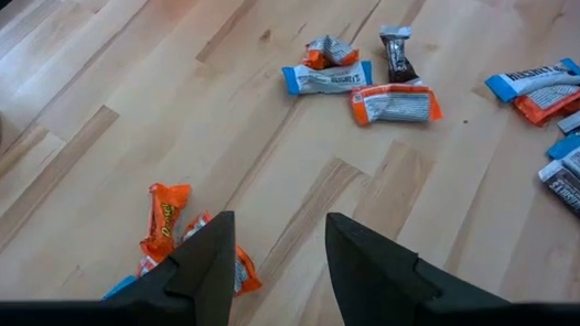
lateral move to align with the orange candy at (x=167, y=219): Left 7.8 centimetres.
distance from camera to the orange candy at (x=167, y=219): 29.4 centimetres.
